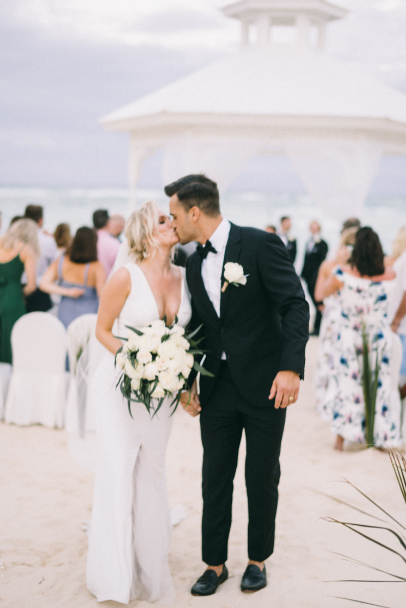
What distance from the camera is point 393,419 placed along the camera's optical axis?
492 centimetres

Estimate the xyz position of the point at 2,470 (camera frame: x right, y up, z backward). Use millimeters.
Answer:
(-1517, -1262, -4298)

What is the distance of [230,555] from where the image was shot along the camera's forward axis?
10.7 ft

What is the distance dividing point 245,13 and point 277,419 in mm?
9370

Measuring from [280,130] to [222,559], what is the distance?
6.97 metres

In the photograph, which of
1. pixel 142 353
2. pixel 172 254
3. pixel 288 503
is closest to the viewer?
pixel 142 353

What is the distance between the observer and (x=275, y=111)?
324 inches

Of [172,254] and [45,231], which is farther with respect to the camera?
[45,231]

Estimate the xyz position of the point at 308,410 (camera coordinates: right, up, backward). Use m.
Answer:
(1.13, -1.14, -6.08)

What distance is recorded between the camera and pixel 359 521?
3688mm

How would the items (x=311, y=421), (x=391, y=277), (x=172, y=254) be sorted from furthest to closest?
1. (x=311, y=421)
2. (x=391, y=277)
3. (x=172, y=254)

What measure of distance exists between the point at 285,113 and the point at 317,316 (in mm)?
3431

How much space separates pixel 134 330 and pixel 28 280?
3.52 m

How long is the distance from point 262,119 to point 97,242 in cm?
390

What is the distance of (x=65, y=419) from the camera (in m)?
5.21

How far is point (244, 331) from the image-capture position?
2.65m

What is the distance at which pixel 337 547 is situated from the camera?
10.9 feet

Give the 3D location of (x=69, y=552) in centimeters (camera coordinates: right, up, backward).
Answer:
(-75, -141, -321)

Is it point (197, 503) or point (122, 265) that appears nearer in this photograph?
point (122, 265)

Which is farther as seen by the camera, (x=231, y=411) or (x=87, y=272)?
(x=87, y=272)

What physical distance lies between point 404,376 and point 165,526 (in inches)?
125

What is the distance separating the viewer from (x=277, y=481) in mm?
2827

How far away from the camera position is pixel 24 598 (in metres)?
2.74
